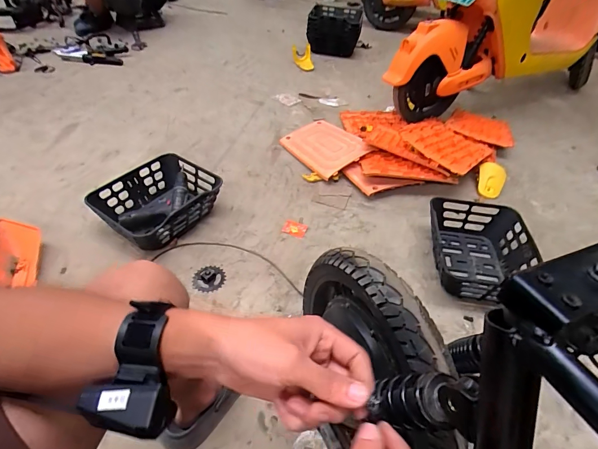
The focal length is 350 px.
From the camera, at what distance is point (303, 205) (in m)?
1.177

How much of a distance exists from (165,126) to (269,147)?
1.533 feet

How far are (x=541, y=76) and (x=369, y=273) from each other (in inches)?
85.23

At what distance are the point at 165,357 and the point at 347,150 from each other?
1.187 metres

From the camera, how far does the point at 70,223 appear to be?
3.599ft

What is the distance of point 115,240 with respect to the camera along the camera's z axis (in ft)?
3.456

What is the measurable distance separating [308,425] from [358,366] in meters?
0.058

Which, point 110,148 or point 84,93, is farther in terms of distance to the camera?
point 84,93

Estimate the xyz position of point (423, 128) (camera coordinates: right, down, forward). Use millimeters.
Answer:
(493, -381, 1396)

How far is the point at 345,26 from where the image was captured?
1.998 meters

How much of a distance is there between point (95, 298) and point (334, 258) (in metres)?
0.358

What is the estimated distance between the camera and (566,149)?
1.572 meters

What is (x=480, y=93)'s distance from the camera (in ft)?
6.062

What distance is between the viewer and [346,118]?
5.332 ft

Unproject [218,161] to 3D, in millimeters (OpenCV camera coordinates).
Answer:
(-310, -243, 1360)

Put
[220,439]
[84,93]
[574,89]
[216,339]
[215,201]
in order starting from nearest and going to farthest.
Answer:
[216,339], [220,439], [215,201], [84,93], [574,89]

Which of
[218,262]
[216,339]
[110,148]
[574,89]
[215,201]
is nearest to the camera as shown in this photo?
[216,339]

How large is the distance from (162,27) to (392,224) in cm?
216.4

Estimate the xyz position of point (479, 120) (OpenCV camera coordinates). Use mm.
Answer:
(825, -476, 1613)

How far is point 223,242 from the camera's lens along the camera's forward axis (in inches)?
41.36

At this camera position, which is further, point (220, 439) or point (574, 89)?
point (574, 89)

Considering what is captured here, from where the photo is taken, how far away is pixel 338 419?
25.6 cm

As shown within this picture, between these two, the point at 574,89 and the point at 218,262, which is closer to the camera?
the point at 218,262
